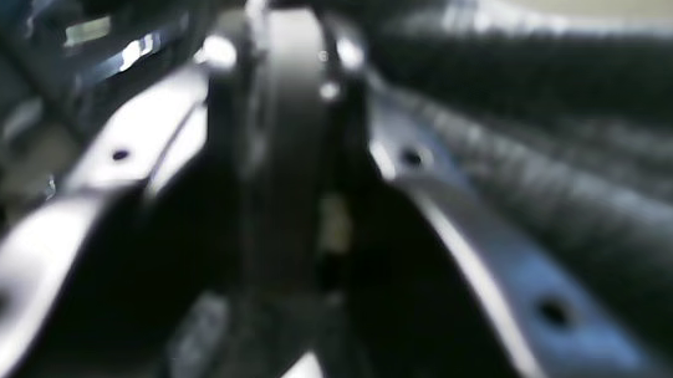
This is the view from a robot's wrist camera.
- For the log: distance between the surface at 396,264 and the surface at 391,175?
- Approx. 1.1 cm
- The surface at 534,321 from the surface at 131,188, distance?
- Approx. 4.7 cm
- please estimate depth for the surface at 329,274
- Approx. 10.4 cm
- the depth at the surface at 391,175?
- Approx. 8.5 cm
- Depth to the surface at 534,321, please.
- Approx. 6.8 cm
